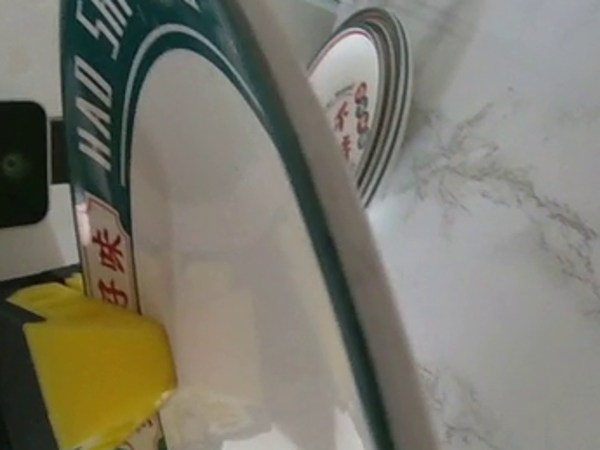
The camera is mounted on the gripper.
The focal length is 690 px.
Please tell me the depth of pixel (388, 167) as seen from the camera. Answer in centimeters. A rough figure will do. Leave out the unit.

50

Q: distance between pixel (461, 32) and pixel (423, 275), in centimeters? A rough figure will do. Leave out the unit.

16

please estimate depth for pixel (216, 339)
Answer in centimeters. A rough figure will do. Leave out the unit.

14

Is pixel (423, 275) farther from the camera than pixel (586, 120)? Answer yes or no.

yes

Estimate the real-world distance between pixel (216, 339) and pixel (388, 167). Answer in centimeters. A rough figure will do. Leave out the unit.

38

How far back from the lens is pixel (461, 32), in centimeters? A rough figure will do. Leave out the unit.

46

How far is pixel (63, 299) from where the picture was taken, in centimeters? A rough figure will do. Leave out the unit.

19

